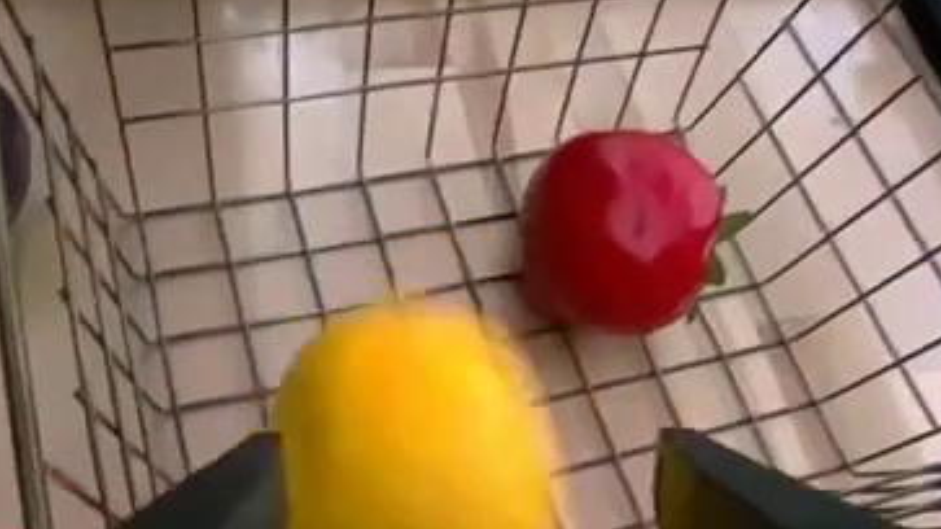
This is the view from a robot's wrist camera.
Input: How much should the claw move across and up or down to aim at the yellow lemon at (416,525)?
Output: left by 0.2 inches, down by 0.5 inches
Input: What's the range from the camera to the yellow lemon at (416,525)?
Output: ~4.8 inches
